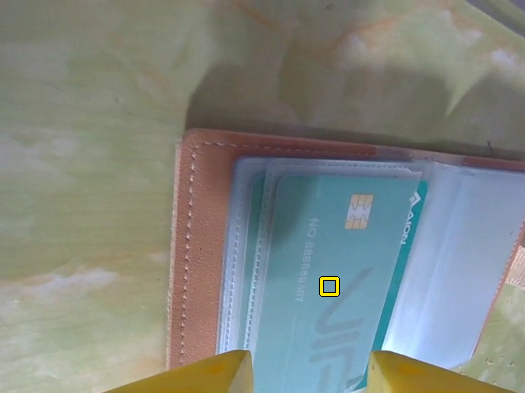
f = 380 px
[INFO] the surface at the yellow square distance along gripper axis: 0.026 metres.
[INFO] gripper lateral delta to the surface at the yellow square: Right 0.006 metres.
